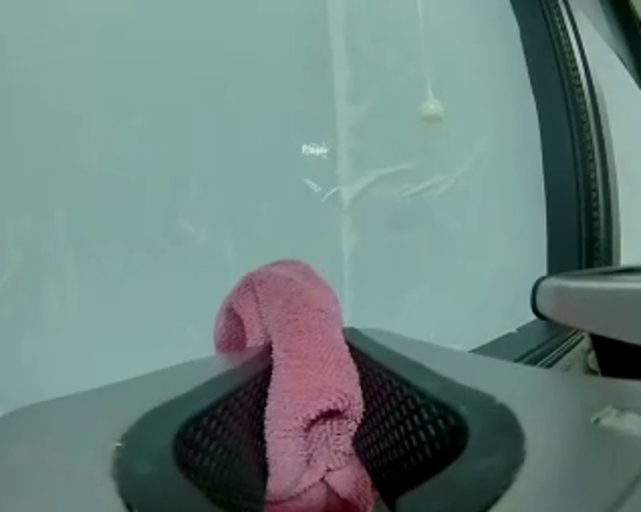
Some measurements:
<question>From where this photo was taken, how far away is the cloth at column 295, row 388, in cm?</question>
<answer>10.0 cm, roughly.</answer>
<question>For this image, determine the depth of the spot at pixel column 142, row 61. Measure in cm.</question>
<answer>17.5 cm or so.</answer>
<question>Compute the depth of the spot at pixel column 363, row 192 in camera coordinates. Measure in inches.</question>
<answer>Approximately 10.8 in.</answer>
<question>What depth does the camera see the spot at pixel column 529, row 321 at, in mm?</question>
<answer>It's 442 mm away.</answer>
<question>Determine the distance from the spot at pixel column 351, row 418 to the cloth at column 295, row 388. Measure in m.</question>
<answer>Straight line: 0.021 m.</answer>
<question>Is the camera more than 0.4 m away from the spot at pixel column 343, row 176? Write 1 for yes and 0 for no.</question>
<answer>0</answer>
